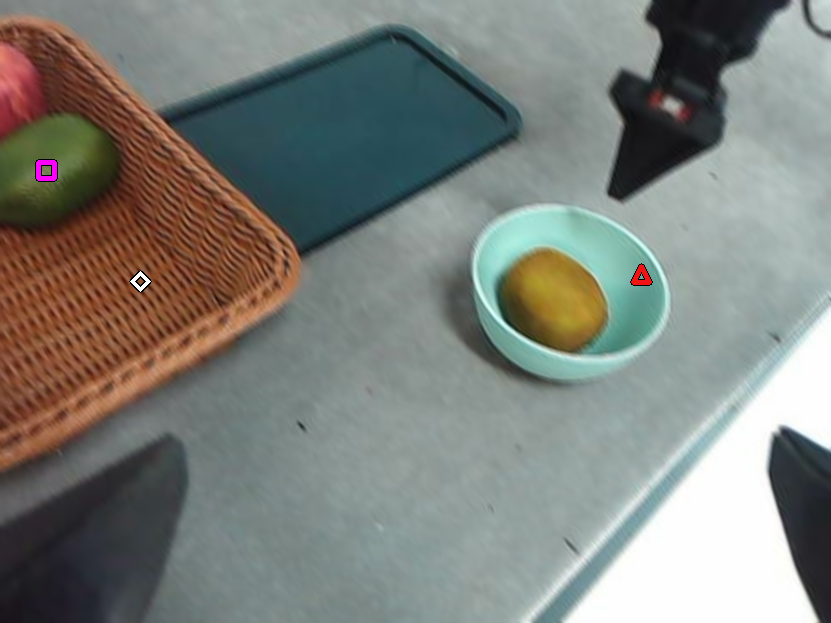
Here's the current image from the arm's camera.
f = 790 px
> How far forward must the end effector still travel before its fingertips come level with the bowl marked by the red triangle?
~0.359 m
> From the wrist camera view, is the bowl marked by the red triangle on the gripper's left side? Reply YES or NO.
NO
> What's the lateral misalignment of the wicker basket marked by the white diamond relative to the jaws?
Left 0.200 m
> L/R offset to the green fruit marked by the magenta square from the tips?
Left 0.244 m
